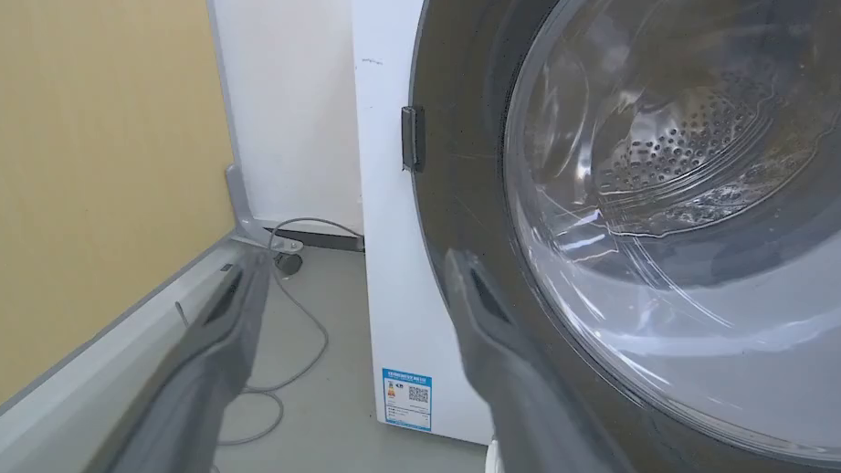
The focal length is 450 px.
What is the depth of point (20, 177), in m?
0.655
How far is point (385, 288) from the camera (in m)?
0.538
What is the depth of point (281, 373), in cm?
81.9
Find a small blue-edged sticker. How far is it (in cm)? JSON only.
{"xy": [404, 386], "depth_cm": 61.0}
